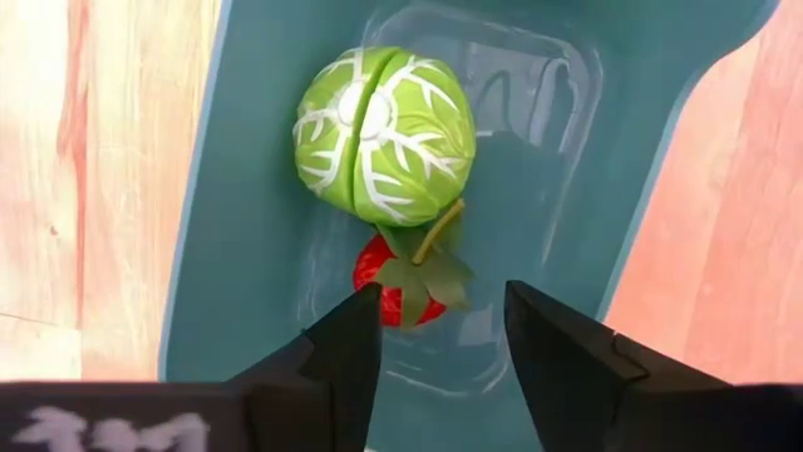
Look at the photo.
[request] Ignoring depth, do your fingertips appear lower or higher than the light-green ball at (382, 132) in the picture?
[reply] Lower
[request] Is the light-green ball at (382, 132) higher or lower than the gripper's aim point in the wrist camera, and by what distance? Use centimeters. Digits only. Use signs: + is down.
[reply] -4.2
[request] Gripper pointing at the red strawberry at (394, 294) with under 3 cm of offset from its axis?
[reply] Yes
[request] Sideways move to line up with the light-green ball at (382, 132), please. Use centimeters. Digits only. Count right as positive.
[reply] -1.6
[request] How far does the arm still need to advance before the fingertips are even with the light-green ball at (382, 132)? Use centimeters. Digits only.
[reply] 0.5
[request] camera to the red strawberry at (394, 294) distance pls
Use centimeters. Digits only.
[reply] 12.2
